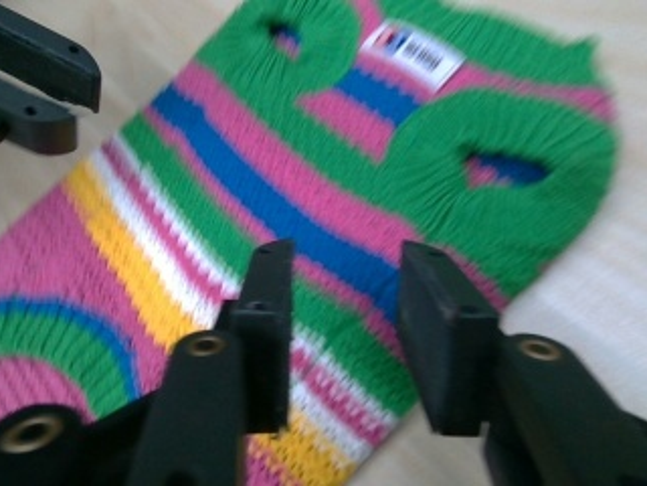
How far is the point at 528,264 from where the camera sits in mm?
130

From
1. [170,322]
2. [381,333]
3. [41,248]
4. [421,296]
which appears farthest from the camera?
[41,248]

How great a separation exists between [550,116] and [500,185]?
1.12 inches

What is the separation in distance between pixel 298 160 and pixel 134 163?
7.0 centimetres

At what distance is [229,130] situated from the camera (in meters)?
0.165

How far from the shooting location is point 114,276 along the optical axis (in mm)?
156

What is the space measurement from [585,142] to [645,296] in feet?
0.155

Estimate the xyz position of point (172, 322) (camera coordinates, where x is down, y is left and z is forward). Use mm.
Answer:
(27, 50, 143)

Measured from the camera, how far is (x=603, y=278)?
0.415 feet

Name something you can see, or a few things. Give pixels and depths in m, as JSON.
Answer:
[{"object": "sweater", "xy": [209, 183], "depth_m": 0.160}]

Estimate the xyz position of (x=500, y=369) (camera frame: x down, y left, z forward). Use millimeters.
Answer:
(20, -27, 69)

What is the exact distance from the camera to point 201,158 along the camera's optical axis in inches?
6.48

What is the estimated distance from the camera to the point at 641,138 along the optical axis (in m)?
0.139

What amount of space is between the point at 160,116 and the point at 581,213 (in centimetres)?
15.6

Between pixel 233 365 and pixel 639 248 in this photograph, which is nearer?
pixel 233 365

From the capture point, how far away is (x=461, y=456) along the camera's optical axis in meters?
0.118

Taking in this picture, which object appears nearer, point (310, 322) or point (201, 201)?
point (310, 322)

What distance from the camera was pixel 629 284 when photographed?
124mm
